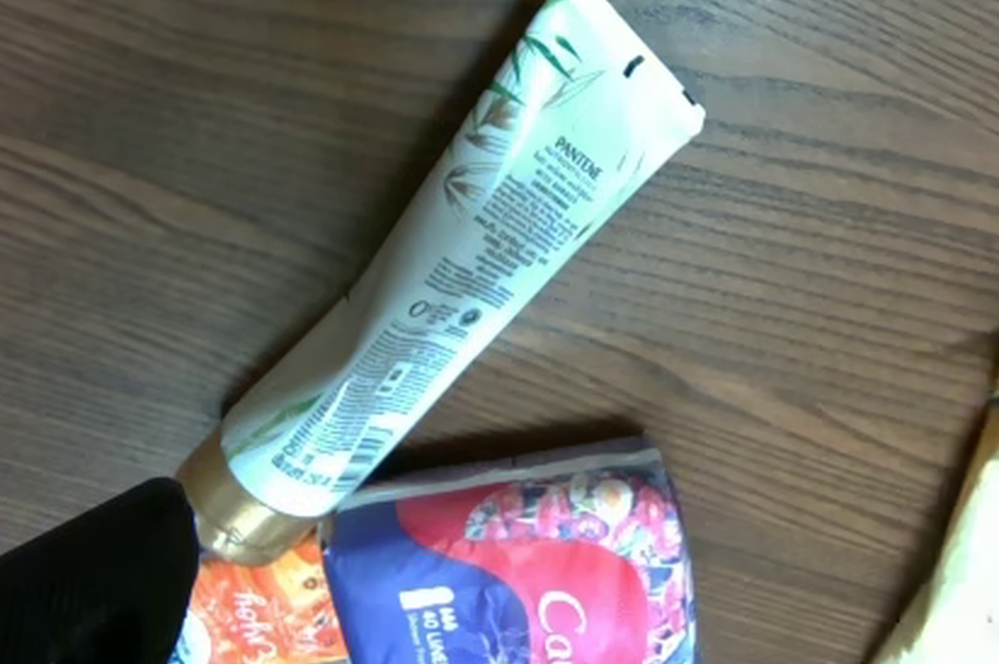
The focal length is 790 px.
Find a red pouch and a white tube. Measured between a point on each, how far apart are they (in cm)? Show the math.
Red pouch: at (517, 570), depth ≈ 25.4 cm
White tube: at (457, 267), depth ≈ 23.4 cm
Difference across the image ≈ 10.0 cm
Depth difference = 25.4 − 23.4 = 2.0 cm
Straight-line distance = √(difference across the image² + depth difference²) = √(10.0² + 2.0²) = 10.2 cm
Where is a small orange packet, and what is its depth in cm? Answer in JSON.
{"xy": [263, 611], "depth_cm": 28.1}
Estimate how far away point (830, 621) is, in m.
0.349
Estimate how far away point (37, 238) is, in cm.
26.2
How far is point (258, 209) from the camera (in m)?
0.267
